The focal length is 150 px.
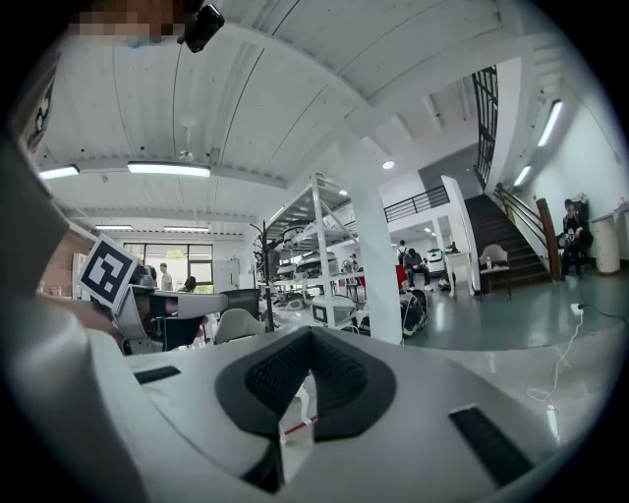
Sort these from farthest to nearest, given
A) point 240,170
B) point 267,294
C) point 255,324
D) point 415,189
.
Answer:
1. point 415,189
2. point 240,170
3. point 267,294
4. point 255,324

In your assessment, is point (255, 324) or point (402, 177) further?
point (402, 177)

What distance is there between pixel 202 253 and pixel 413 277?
243.36 inches

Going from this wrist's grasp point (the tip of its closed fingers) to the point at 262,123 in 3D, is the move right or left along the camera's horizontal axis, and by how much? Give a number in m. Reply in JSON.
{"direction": "left", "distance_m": 0.571}

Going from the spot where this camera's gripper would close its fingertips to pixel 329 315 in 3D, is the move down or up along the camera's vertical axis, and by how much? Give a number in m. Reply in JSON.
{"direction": "down", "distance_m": 0.416}

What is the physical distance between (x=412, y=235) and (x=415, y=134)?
4146 mm

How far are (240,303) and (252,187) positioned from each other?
2.117 metres

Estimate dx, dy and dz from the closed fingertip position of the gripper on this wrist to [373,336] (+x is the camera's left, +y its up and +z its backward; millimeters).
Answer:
(-541, -706, -1043)

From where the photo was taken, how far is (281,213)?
5.400 feet

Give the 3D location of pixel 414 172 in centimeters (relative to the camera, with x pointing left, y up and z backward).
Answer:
(-424.1, 329.3, -511.4)

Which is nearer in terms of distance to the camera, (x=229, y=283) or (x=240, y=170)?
(x=240, y=170)

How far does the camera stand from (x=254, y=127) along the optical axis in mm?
1369

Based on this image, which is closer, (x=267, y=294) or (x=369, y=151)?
(x=267, y=294)

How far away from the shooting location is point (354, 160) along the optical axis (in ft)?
4.431

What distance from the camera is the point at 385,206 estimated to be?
6.182 metres

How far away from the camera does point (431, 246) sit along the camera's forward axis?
532.3cm

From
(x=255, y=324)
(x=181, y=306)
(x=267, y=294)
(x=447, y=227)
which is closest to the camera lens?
(x=181, y=306)

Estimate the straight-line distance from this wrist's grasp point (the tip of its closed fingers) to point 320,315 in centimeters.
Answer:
120.6

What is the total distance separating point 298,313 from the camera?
5.144 ft

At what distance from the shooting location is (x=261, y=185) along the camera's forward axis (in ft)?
7.360

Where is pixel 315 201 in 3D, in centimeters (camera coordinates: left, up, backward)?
(-2.0, 38.6, -114.2)

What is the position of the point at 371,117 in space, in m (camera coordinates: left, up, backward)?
(-0.611, 1.414, -1.200)

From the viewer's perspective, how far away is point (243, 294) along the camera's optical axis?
1495mm

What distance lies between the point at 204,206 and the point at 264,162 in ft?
6.446

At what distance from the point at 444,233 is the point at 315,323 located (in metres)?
6.017

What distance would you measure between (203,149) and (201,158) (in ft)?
0.613

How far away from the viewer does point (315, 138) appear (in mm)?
1674
